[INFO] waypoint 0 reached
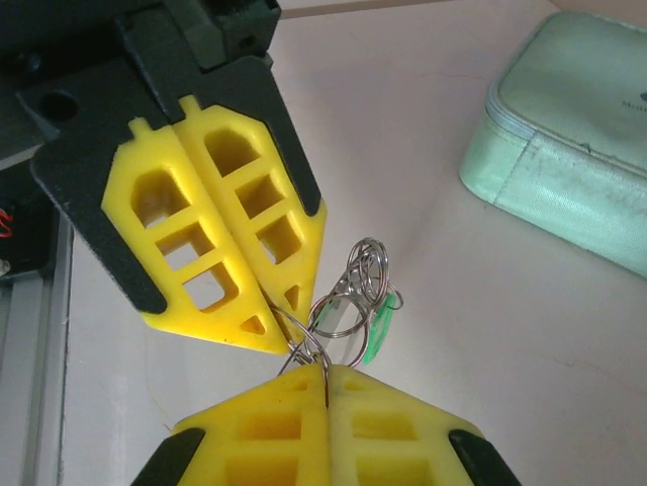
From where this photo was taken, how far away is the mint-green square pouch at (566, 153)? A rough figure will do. 0.30 metres
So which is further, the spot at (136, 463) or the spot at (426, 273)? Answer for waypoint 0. The spot at (426, 273)
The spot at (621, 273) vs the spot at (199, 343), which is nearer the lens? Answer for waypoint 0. The spot at (199, 343)
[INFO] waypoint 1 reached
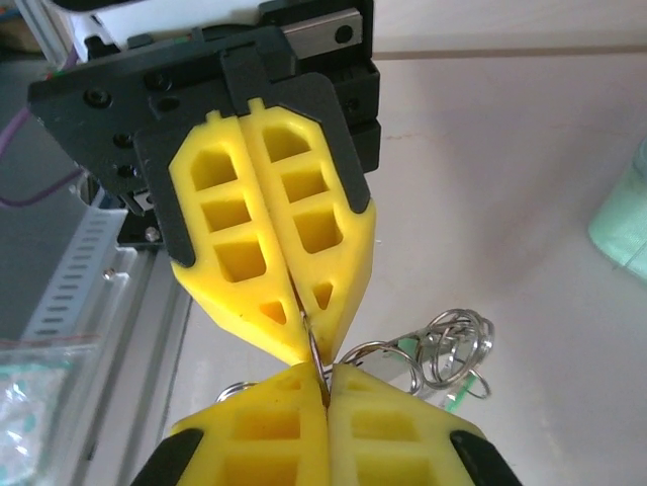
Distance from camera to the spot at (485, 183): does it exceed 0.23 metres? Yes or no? Yes
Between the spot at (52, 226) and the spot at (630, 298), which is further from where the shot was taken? The spot at (52, 226)
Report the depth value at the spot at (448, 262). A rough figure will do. 0.35 metres
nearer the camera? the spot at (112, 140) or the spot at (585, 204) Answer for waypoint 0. The spot at (112, 140)
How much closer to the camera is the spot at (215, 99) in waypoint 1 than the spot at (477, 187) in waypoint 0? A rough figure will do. 0.27 metres
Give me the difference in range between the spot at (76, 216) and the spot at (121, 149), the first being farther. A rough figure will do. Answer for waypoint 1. 0.28 metres
